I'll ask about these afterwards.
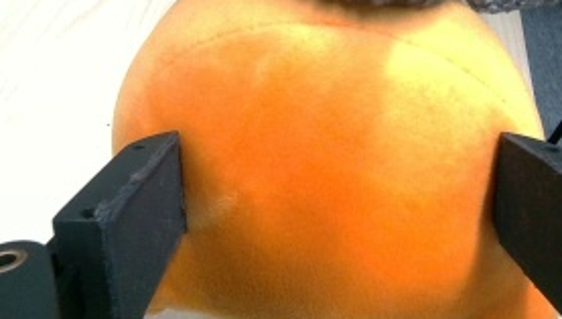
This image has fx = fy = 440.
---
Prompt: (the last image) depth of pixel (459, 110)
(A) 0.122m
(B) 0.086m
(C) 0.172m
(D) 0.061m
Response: (B) 0.086m

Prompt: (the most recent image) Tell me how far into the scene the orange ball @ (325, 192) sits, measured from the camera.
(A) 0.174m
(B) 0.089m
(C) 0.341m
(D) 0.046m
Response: (B) 0.089m

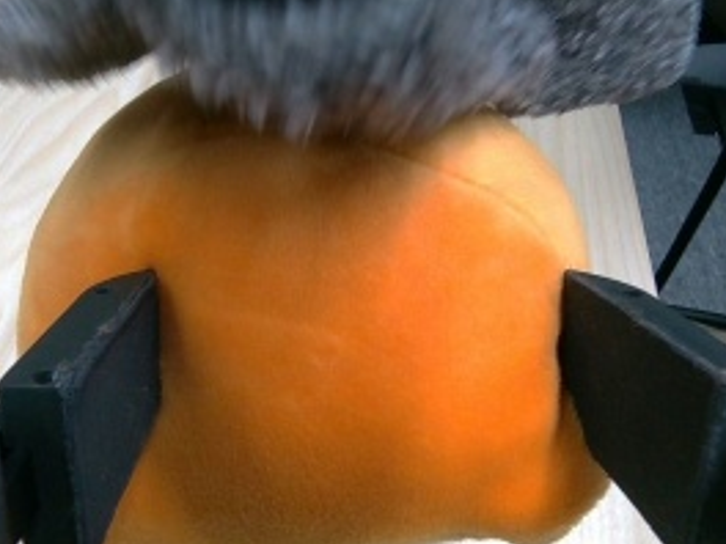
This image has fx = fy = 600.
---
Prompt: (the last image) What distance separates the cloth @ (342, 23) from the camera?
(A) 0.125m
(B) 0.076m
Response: (B) 0.076m

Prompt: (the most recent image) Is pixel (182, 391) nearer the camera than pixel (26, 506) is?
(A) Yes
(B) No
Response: (B) No

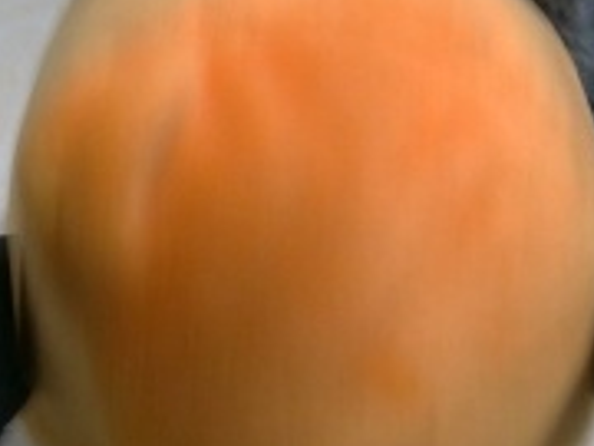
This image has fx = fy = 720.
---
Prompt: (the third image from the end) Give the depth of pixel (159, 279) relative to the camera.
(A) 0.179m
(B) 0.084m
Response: (B) 0.084m

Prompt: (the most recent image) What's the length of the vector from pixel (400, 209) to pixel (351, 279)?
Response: 0.009m

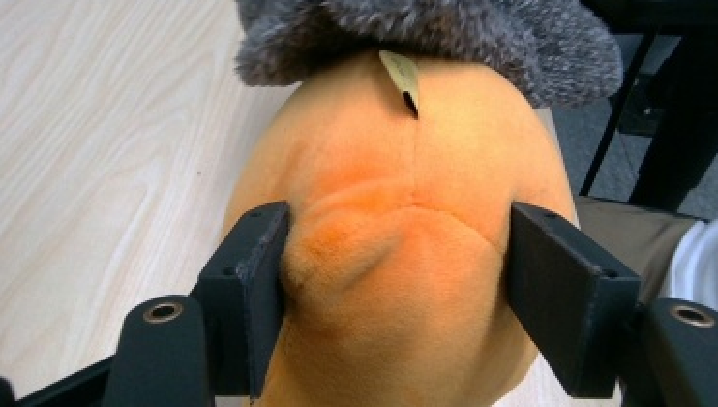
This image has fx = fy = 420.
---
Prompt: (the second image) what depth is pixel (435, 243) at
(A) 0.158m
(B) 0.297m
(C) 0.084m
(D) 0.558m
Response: (C) 0.084m

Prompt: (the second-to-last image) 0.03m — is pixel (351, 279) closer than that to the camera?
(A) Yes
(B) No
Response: (B) No

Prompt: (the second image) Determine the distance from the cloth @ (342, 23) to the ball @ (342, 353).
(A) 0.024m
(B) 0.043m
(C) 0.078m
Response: (B) 0.043m

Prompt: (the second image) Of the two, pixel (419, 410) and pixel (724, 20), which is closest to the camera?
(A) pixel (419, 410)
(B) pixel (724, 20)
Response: (A) pixel (419, 410)

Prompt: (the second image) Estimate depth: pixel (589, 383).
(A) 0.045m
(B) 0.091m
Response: (B) 0.091m

